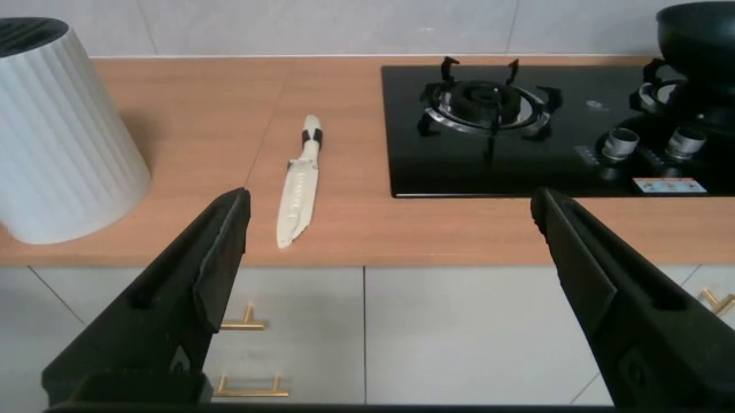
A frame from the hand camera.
Identify the one closer to the camera: the spot at pixel (309, 188) or the spot at pixel (191, 139).
spot at pixel (309, 188)
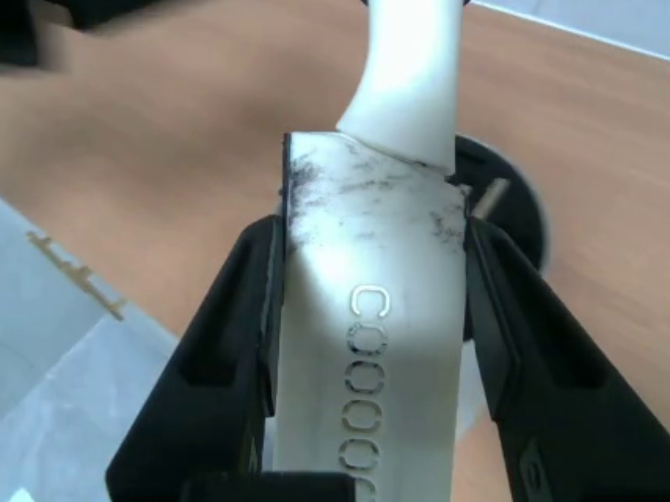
Identify the one closer to the camera: the spot at pixel (129, 399) or the spot at pixel (181, 276).
spot at pixel (181, 276)
